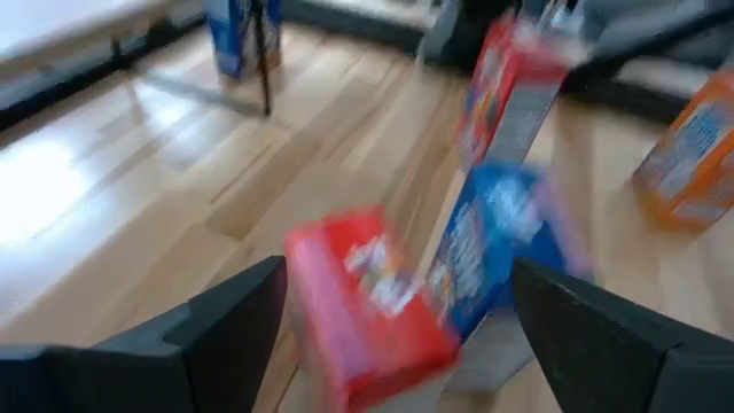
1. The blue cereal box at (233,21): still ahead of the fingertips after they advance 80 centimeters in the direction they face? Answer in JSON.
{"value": false}
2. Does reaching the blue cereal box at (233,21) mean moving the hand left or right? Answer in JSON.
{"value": "left"}
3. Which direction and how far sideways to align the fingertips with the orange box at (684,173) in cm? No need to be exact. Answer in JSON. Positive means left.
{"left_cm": -26}
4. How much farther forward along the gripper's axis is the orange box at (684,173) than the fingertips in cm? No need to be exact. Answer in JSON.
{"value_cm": 21}
